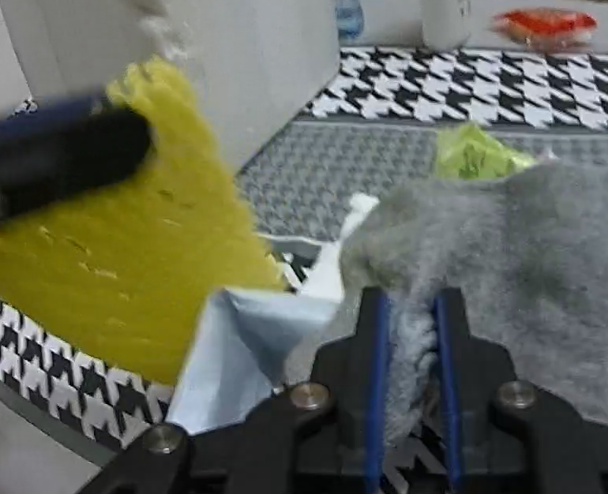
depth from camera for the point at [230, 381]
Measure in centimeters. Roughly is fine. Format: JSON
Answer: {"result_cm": 15}
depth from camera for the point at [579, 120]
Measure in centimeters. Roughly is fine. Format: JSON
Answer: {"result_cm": 26}
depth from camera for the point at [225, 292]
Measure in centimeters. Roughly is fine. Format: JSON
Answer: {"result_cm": 15}
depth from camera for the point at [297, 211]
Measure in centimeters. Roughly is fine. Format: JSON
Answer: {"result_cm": 25}
